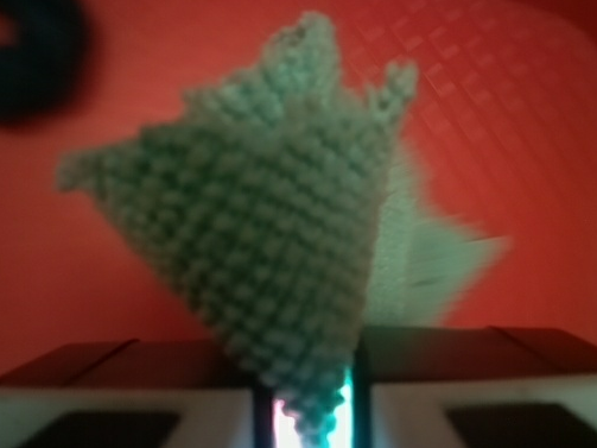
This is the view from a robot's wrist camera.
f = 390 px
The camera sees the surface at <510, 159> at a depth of 4.6 in.
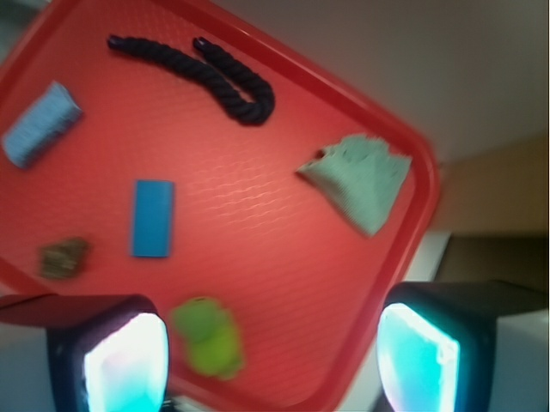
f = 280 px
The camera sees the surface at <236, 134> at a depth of 9.9 in.
